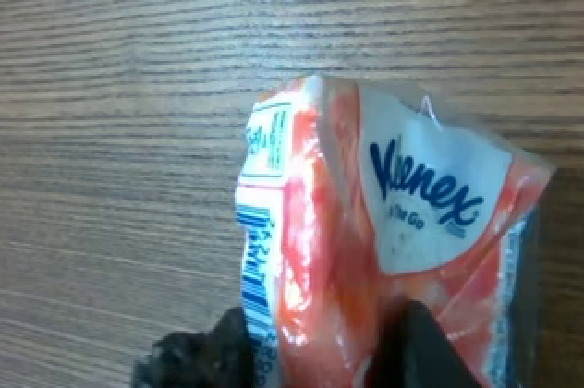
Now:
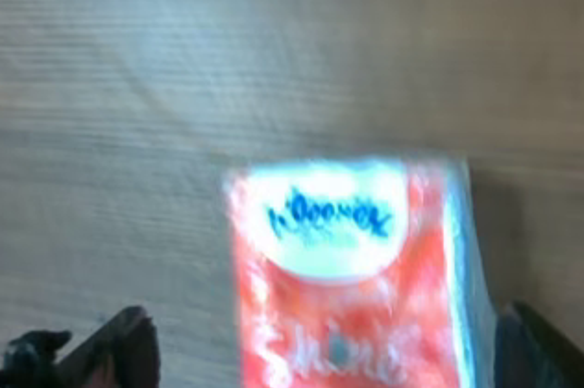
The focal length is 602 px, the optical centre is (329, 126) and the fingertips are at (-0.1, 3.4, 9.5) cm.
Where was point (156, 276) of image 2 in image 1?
[140, 288]
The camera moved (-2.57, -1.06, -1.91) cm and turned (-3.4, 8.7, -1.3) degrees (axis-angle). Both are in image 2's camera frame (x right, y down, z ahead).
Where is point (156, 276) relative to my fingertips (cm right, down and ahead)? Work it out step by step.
Match in image 1: (140, 288)
Lens distortion: small
Corrected for the turn = (140, 288) rotated by (3.4, -8.7, 1.3) degrees = (34, 253)
Shift in x = 34 − 156 = -122 px
Pixels from centre = 34 − 329 = -295 px
Depth = (focal length × move right − pixels from centre × move ahead) ÷ shift = (602 × (-2.57) − (-295) × (-1.91)) ÷ (-122) = (-1547.14 − 563.45) ÷ (-122) = -2110.59 ÷ (-122) = 17.3 cm
Right of the camera = (x − centre x) × depth ÷ focal length = (156 − 329) × 17.3 ÷ 602 = -5.0 cm
Down from the camera = (y − centre y) × depth ÷ focal length = (276 − 126) × 17.3 ÷ 602 = 4.3 cm
Offset = (right, down, depth) − fingertips = (-5.0, 4.3, 17.3) − (-0.1, 3.4, 9.5) = (-4.9, 0.9, 7.8) cm
Is that point where the fingertips would close? no
